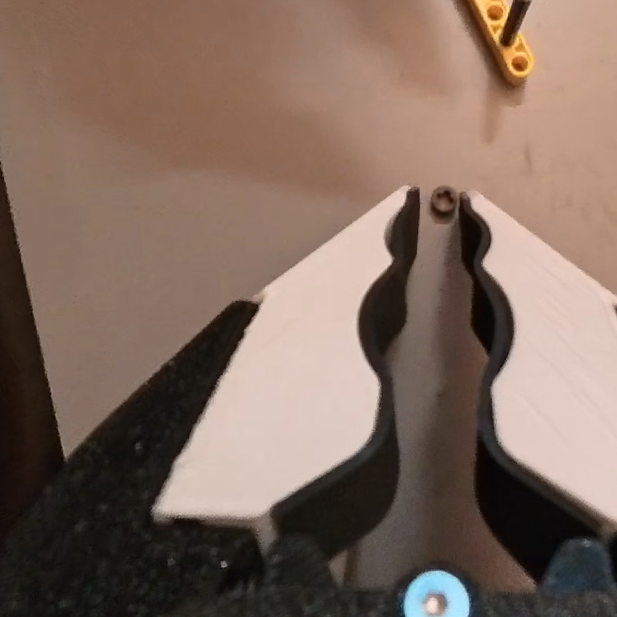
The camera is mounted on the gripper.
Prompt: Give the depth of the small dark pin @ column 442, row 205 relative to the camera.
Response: 15.3cm

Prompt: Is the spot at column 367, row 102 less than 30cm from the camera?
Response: yep

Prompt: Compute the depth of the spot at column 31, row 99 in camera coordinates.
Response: 17.4cm

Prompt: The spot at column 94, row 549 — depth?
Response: 7.1cm

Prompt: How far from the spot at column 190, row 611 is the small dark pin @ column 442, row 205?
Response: 12.1cm

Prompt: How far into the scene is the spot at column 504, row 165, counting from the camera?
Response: 14.9cm

